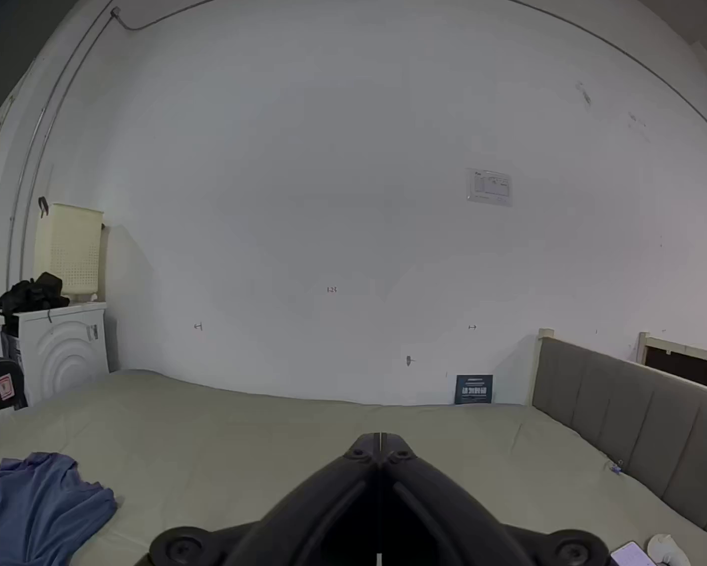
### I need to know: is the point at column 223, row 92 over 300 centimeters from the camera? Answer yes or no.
No.

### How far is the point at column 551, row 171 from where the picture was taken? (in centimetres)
The camera is 111.1 centimeters from the point at column 551, row 171.

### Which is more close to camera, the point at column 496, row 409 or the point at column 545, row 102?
I'd say the point at column 496, row 409.

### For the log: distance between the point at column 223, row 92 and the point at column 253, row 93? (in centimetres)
About 19.6 centimeters.

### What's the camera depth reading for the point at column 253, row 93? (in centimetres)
Maybe 121.0 centimeters.

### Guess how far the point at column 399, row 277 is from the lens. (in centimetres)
The camera is 114.0 centimeters from the point at column 399, row 277.

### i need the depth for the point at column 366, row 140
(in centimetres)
I'd estimate 116.6 centimeters.

